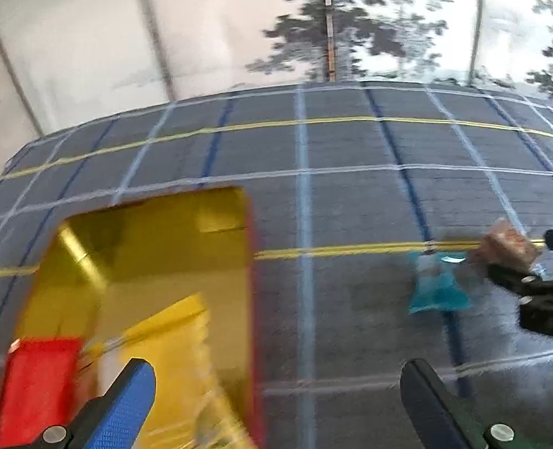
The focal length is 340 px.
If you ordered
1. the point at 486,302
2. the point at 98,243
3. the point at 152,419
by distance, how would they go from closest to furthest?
the point at 152,419 < the point at 486,302 < the point at 98,243

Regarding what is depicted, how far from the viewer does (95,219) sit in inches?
10.50

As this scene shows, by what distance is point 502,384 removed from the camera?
6.66 inches

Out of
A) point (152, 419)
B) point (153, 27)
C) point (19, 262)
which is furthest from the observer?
point (153, 27)

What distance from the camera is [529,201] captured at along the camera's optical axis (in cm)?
28.6

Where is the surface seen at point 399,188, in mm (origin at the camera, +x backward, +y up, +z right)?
(-312, 36, 117)

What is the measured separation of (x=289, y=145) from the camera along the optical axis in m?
0.383

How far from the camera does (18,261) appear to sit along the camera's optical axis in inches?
12.08

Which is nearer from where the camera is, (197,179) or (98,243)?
(98,243)

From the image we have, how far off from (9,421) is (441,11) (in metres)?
1.180

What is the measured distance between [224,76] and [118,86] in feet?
1.088

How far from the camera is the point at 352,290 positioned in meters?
0.238

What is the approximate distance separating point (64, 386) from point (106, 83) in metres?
1.013

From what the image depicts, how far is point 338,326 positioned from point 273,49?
87.0 centimetres

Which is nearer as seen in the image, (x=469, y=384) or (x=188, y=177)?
(x=469, y=384)

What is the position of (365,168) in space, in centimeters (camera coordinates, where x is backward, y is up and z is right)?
(-33.9, 5.8, 9.0)

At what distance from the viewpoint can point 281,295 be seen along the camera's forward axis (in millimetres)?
242

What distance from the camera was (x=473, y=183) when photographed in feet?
1.021

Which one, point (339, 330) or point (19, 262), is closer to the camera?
point (339, 330)

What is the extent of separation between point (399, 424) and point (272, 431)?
7.6cm

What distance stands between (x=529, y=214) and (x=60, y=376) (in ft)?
1.352

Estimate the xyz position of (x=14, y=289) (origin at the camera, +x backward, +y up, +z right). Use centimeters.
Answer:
(-27.7, -5.8, -27.5)

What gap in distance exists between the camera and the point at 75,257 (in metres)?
0.274
